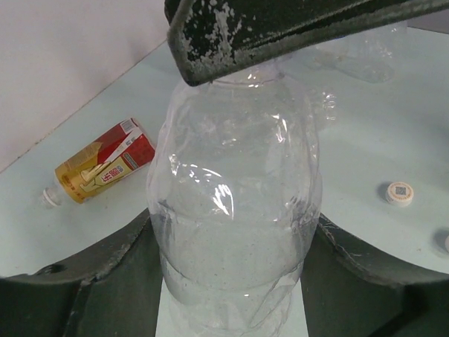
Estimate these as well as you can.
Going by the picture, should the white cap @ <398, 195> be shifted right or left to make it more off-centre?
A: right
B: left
A

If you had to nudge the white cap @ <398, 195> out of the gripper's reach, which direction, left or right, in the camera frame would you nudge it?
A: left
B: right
B

